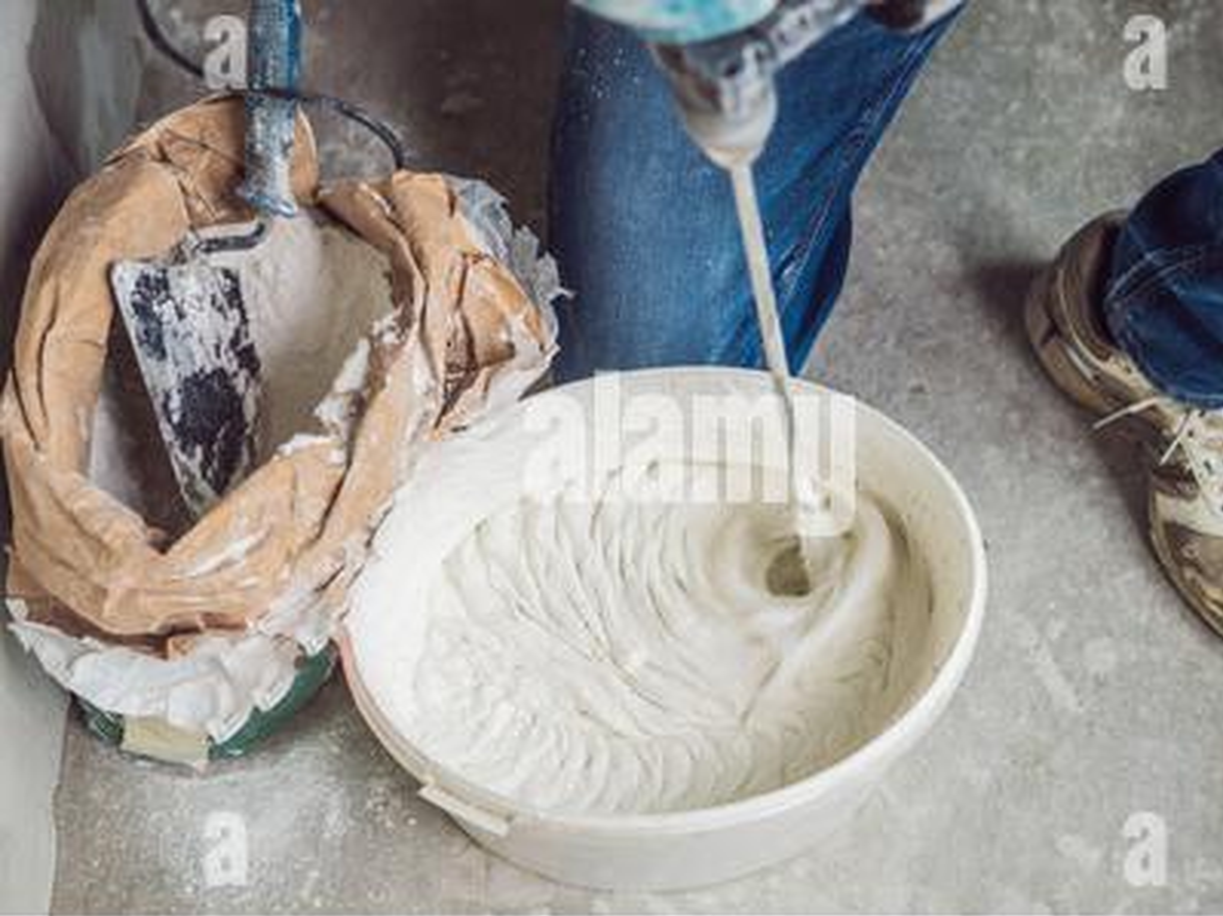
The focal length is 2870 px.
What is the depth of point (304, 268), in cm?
182.1
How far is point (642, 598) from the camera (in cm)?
182.1
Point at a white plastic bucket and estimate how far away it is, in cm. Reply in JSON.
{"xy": [755, 816], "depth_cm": 164.1}
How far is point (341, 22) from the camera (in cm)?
214.8
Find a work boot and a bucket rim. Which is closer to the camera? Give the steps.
Work boot: pixel (1203, 473), depth ~ 191.7 cm
Bucket rim: pixel (761, 801), depth ~ 163.4 cm
Comparison: 163.4 < 191.7
Answer: bucket rim
